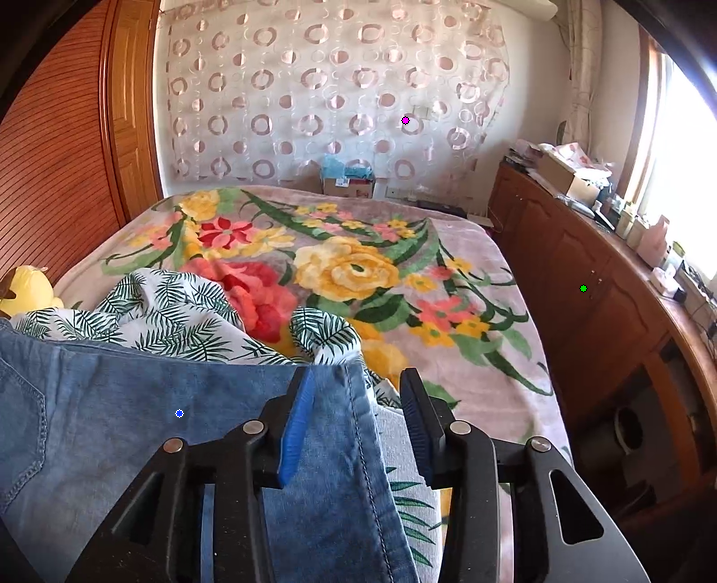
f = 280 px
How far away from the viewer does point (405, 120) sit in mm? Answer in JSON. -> {"value_mm": 1369}
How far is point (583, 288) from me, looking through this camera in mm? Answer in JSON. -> {"value_mm": 837}
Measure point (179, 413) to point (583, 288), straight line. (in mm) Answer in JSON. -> {"value_mm": 1264}
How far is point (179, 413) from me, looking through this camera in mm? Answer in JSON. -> {"value_mm": 166}
